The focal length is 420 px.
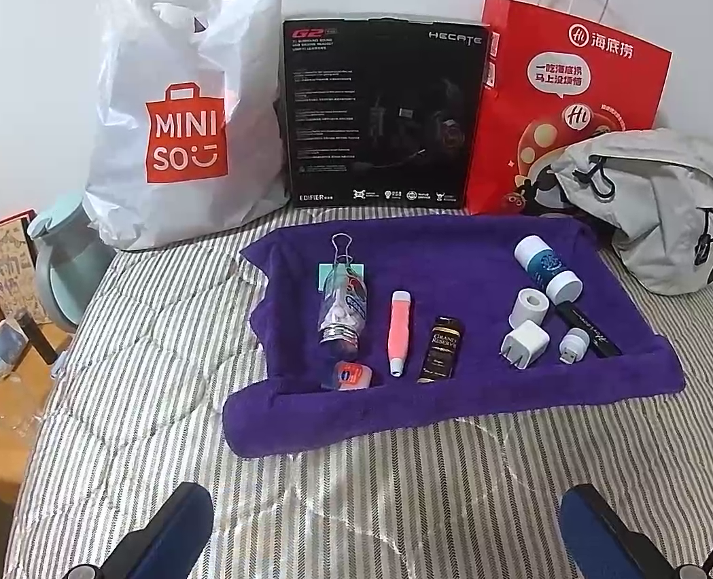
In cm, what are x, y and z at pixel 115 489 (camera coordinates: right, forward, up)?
(-18.6, 24.9, -13.9)

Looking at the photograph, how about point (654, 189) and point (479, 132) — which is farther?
point (479, 132)

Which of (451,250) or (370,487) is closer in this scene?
(370,487)

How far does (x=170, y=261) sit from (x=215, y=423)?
0.233 metres

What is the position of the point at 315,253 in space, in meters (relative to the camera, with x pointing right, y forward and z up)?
(-0.041, 0.414, 0.037)

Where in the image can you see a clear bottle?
(342, 306)

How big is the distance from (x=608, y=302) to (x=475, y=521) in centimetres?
26.1

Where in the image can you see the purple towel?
(448, 276)

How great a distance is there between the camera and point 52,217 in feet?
1.429

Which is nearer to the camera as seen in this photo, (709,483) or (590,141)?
(709,483)

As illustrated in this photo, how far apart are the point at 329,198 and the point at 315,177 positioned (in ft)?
0.108

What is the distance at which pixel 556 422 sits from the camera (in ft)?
0.940

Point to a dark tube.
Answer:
(440, 348)

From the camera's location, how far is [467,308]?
373 mm

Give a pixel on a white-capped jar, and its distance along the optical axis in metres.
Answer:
[546,268], 0.374 metres

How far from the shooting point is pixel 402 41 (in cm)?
38.0

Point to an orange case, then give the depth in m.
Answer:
(352, 374), 0.296 m

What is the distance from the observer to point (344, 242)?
421mm

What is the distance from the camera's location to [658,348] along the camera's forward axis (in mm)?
293

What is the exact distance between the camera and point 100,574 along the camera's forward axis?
5.8 cm

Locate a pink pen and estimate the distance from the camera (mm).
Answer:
(400, 331), 338 mm

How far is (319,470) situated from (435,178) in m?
0.362

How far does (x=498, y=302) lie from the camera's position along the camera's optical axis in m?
0.381
